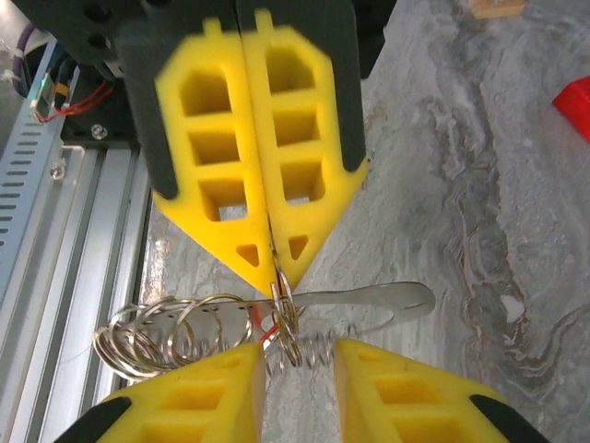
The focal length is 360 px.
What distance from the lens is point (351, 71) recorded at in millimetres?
83

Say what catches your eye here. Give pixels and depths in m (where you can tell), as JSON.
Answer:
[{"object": "flat metal strip", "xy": [378, 299], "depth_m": 0.282}, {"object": "keyring", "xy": [292, 325]}]

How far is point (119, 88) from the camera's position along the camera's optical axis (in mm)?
350

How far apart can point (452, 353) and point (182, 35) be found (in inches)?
10.77

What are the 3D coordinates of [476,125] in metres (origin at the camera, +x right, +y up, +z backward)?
(0.186, 0.100, -0.369)

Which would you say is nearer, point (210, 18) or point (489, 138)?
point (210, 18)

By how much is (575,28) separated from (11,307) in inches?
26.32

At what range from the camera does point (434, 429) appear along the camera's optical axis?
2.35 inches

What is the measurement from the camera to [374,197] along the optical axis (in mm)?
323

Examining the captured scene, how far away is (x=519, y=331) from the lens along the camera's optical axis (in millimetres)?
277

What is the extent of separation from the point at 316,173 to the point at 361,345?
43mm

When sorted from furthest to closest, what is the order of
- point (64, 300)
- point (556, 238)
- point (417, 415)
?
point (556, 238) > point (64, 300) > point (417, 415)

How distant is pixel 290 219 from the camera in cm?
8.7

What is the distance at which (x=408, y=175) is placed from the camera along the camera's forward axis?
336mm

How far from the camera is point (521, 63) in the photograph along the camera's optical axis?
1.367ft

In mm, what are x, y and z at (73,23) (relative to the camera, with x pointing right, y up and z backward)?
(-57, 51, -91)

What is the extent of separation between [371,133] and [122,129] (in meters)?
0.235

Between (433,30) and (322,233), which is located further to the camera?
(433,30)
